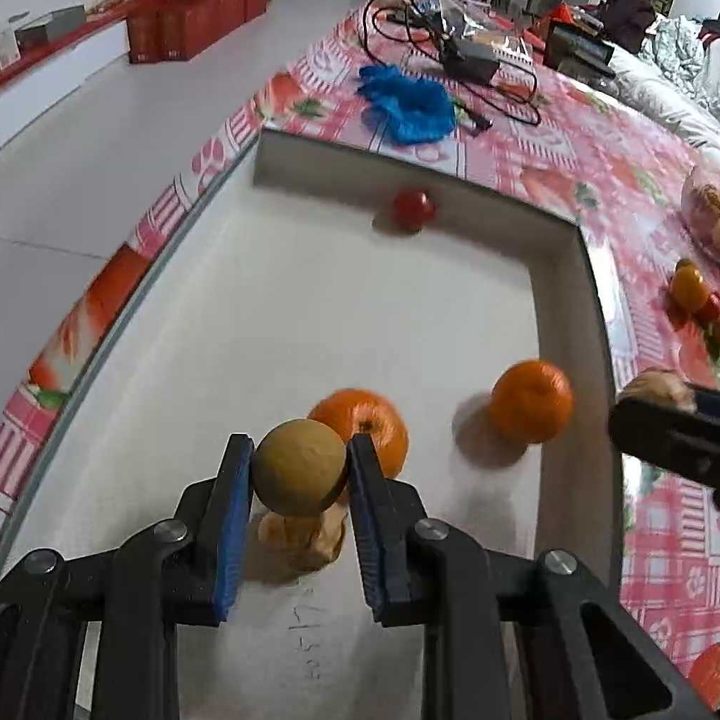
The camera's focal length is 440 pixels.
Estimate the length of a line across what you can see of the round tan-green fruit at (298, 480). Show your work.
Actual span: about 2.6 cm
Edge pixels: (298, 419), (298, 516)
Span in pixels = 516 - 419 = 97 px
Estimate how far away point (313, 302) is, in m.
0.212
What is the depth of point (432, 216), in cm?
24.2
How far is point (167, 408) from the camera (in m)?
0.176
